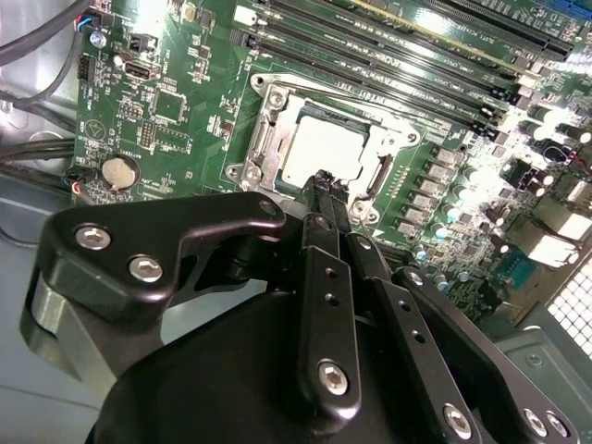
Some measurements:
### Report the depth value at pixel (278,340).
3.0 in.

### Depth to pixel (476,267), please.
10.2 in.

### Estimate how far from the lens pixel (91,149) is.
8.8 in.

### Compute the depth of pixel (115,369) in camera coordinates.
2.4 in.

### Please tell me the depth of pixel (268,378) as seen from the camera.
2.7 in.

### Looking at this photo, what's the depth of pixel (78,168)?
8.8 in.

